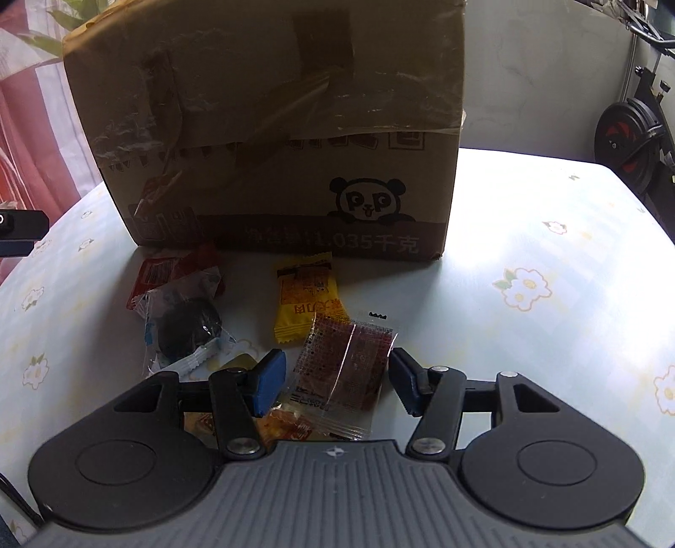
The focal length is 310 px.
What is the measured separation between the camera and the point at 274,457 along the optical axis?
0.05 m

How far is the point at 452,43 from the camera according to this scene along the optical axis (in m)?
0.11

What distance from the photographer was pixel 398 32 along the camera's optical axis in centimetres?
11.6

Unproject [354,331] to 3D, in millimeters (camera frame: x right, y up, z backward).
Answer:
(8, -24, -145)

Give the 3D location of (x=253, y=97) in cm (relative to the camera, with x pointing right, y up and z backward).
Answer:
(-4.6, 10.2, -15.2)

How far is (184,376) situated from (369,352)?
0.380ft

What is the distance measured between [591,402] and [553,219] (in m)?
0.18

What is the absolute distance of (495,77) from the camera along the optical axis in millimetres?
1085

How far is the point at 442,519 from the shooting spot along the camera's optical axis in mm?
37

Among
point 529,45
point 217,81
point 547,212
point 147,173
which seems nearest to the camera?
point 217,81

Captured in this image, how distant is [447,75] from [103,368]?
286 millimetres

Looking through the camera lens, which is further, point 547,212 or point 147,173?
point 547,212

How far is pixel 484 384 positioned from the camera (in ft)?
0.29

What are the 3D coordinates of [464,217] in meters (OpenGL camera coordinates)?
(0.111, 0.054, -0.254)

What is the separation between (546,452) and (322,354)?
10.7 cm

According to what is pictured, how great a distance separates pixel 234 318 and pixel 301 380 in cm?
8.4

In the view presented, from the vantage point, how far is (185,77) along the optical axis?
146mm

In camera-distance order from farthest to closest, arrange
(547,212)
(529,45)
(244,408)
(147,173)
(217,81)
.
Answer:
(529,45), (547,212), (147,173), (217,81), (244,408)

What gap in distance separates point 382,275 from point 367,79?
127mm

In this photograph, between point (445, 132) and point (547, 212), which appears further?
point (547, 212)

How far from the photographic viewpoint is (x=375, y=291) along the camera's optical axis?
0.21 m

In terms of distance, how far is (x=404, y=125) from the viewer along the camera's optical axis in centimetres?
15.2

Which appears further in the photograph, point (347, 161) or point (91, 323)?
point (91, 323)
